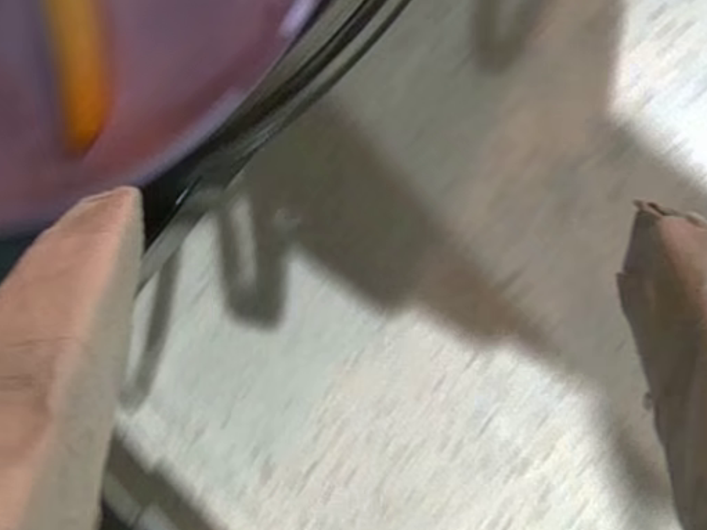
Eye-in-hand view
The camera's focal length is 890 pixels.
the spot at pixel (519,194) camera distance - 241 mm
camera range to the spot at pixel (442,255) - 251 mm
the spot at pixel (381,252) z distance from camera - 254 mm
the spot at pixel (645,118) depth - 229 mm
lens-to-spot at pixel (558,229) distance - 241 mm
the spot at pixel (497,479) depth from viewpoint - 266 mm
